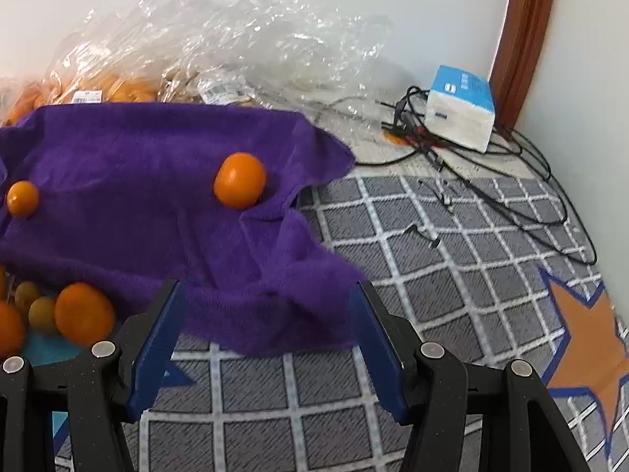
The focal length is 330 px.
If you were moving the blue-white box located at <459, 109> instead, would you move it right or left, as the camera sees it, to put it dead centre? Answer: Left.
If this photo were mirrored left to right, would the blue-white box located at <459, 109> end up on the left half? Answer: Yes.
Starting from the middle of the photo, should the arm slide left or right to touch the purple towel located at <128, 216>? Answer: Left.
